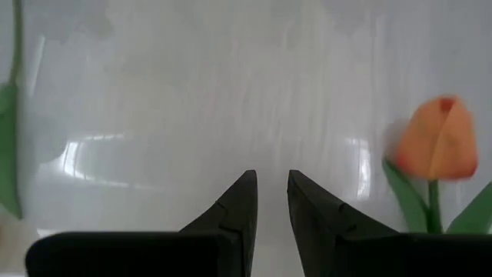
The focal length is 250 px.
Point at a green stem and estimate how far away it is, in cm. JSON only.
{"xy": [434, 210], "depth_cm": 13.5}
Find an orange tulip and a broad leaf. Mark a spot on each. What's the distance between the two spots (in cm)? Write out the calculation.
Orange tulip: pixel (436, 150), depth ≈ 11.7 cm
Broad leaf: pixel (412, 205), depth ≈ 14.1 cm
Offset across the image ≈ 3.3 cm
Depth offset = 14.1 − 11.7 = 2.4 cm
Total distance = √(offset across the image² + depth offset²) = √(3.3² + 2.4²) = 4.1 cm
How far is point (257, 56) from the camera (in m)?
0.19
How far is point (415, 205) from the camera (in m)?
0.14
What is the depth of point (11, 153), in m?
0.21
